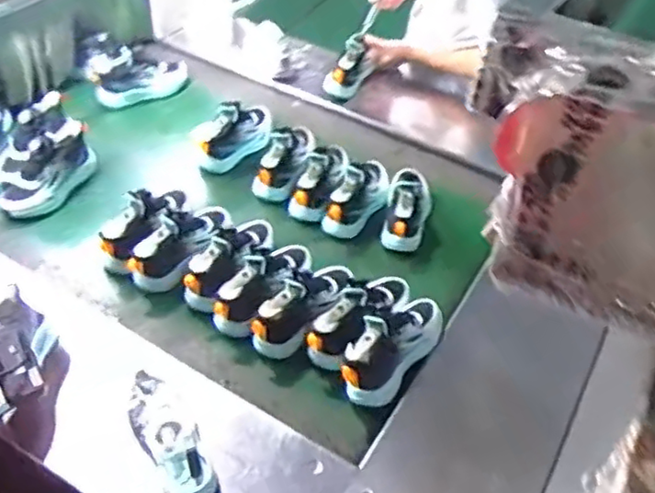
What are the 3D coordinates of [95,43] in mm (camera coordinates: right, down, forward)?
(-582, -509, 1633)

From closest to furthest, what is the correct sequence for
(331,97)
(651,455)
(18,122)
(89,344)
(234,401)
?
(651,455) < (234,401) < (89,344) < (18,122) < (331,97)

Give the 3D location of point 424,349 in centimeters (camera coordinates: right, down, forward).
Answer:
(16.4, 17.2, 107.8)

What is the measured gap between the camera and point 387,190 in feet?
4.560

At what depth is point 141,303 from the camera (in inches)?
45.10

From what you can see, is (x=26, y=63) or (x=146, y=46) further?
(x=146, y=46)

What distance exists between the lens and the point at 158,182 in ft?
4.536

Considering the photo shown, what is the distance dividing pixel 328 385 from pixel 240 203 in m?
0.478

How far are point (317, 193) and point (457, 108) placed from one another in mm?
682

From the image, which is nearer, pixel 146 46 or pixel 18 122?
pixel 18 122

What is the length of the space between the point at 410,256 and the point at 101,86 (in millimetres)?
880

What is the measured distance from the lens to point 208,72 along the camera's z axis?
172.9 cm

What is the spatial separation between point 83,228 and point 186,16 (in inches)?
30.32

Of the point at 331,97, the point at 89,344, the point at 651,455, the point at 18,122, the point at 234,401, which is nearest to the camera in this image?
the point at 651,455

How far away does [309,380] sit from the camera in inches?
42.07

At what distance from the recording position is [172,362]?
1.092 m

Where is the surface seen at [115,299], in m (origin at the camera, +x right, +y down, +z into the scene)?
(-0.392, 0.098, 1.196)

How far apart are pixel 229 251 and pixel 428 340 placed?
14.91 inches

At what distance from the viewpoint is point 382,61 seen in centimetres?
173.0

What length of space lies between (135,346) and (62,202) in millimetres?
402

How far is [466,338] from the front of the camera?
114.3 cm

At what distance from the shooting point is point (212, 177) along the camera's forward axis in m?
1.401
